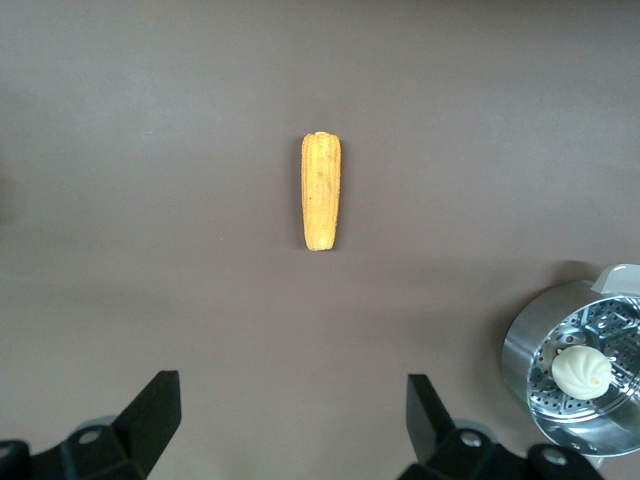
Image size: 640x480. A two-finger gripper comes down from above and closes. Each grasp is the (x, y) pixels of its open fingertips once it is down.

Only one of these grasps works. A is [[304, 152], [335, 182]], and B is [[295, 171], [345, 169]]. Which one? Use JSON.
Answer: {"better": "B", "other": "too_narrow"}

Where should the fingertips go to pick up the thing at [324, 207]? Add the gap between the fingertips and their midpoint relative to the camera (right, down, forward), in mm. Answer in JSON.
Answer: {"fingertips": [[295, 191], [345, 191]], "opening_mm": 69, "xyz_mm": [-3, -68, 529]}

